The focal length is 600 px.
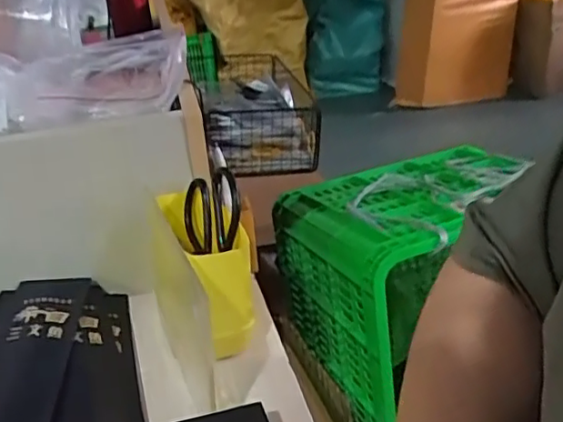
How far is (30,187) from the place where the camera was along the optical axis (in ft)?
1.86

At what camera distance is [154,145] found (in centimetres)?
55.6

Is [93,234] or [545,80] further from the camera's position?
[545,80]

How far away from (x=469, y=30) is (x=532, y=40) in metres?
0.24

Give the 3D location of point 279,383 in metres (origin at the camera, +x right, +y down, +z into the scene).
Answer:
(-0.002, 0.154, 0.538)

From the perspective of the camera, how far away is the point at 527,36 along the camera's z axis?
2.39m

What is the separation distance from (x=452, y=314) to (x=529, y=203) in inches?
3.04

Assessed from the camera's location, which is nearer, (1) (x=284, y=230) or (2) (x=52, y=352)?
(2) (x=52, y=352)

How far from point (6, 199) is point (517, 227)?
46.0 centimetres

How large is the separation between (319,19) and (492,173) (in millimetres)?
1570

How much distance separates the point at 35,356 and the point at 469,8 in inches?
91.85

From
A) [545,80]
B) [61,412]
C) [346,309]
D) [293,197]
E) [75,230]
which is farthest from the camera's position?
[545,80]

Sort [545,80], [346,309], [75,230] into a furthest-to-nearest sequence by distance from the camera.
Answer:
1. [545,80]
2. [346,309]
3. [75,230]

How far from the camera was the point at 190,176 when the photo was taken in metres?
0.61

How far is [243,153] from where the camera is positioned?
73.7 centimetres

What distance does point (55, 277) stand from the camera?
63.7 centimetres

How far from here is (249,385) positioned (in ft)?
1.81

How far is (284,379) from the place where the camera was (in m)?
0.54

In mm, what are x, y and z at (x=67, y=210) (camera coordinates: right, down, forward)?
(-210, 0, 583)

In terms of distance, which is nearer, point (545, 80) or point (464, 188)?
point (464, 188)

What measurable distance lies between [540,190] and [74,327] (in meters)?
0.43

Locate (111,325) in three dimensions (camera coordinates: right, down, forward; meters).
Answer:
(-0.174, 0.117, 0.610)

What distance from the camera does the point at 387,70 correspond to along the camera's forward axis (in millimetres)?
2778
